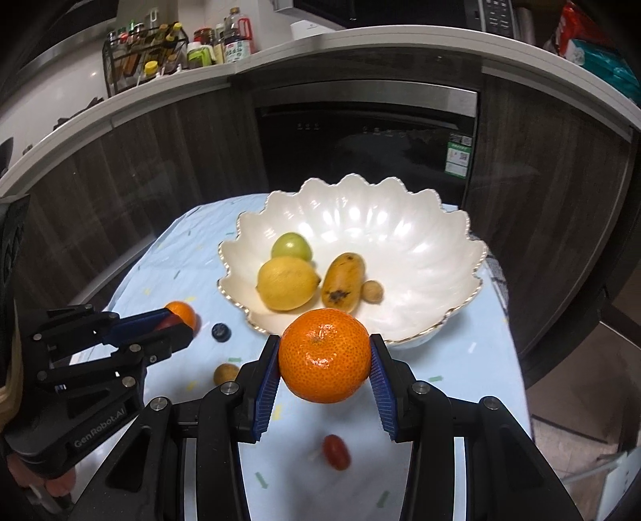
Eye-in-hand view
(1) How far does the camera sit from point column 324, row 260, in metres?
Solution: 0.316 metres
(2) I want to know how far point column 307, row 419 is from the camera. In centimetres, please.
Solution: 18.1 centimetres
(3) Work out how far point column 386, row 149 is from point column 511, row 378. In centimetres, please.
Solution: 46.7 centimetres
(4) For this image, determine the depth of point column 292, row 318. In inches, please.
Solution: 9.6 inches
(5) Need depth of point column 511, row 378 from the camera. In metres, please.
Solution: 0.169 metres
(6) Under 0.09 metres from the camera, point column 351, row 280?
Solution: no
